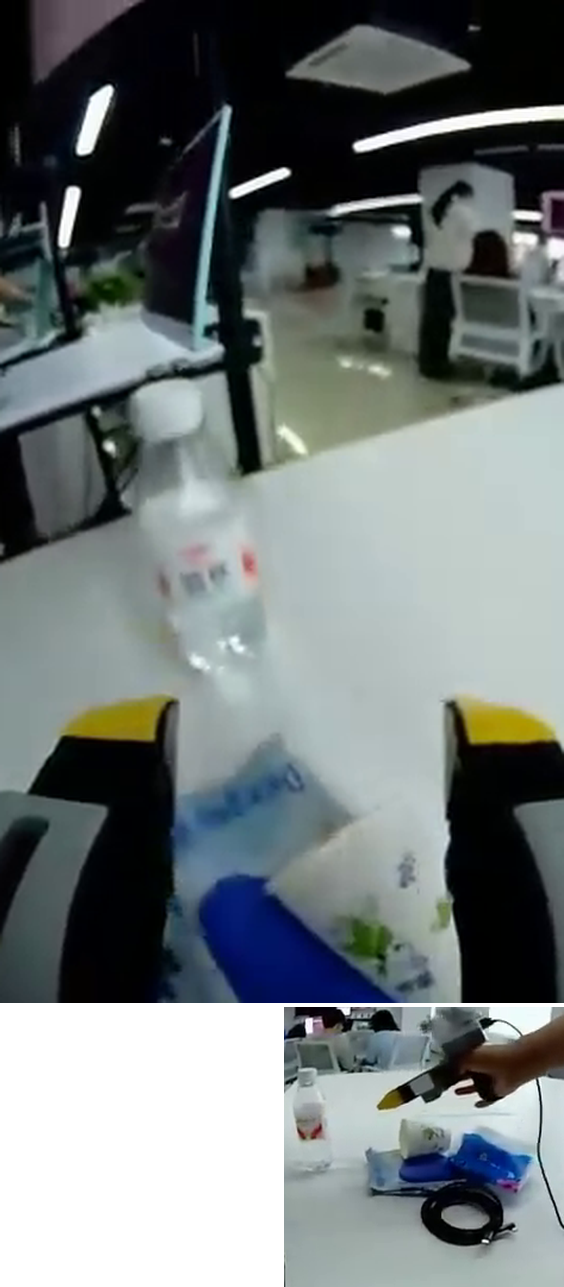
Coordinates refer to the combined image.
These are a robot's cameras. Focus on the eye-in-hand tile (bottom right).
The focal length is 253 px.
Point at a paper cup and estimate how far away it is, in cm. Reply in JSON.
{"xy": [424, 1138], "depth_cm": 43.2}
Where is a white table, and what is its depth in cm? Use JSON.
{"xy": [370, 1286], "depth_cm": 24.2}
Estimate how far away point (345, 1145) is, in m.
0.51
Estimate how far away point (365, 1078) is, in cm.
106.0
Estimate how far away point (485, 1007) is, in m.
4.30
